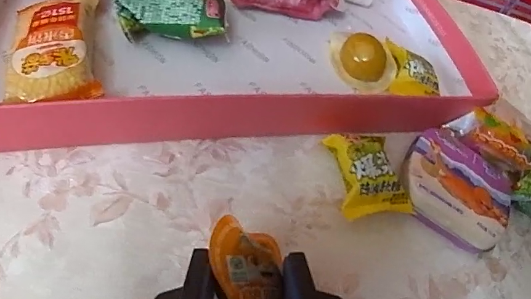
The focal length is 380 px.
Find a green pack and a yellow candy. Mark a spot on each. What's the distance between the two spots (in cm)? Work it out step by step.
Green pack: pixel (175, 4), depth ≈ 16.9 cm
Yellow candy: pixel (374, 190), depth ≈ 14.2 cm
Difference across the image ≈ 12.2 cm
Depth difference = 16.9 − 14.2 = 2.7 cm
Straight-line distance = √(difference across the image² + depth difference²) = √(12.2² + 2.7²) = 12.5 cm
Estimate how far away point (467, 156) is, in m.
0.16
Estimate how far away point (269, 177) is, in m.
0.16
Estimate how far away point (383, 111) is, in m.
0.16
